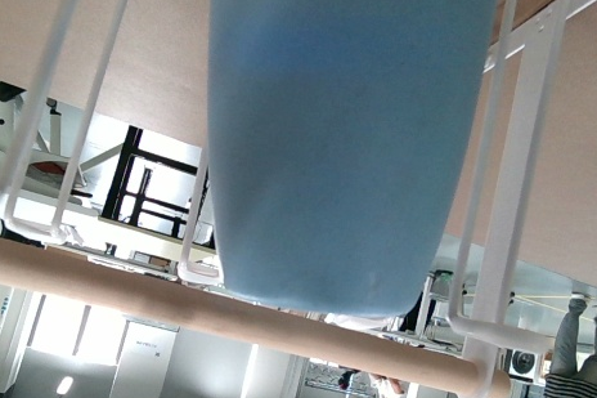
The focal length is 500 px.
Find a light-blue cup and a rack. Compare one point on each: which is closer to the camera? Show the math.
Light-blue cup: pixel (349, 132), depth: about 13.1 cm
Rack: pixel (510, 183), depth: about 21.4 cm
Comparison: 13.1 < 21.4
Closer to the camera: light-blue cup
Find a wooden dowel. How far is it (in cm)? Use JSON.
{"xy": [58, 273], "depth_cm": 15.1}
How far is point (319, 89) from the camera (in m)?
0.13
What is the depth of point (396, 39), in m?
0.13
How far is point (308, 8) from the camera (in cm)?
12.9
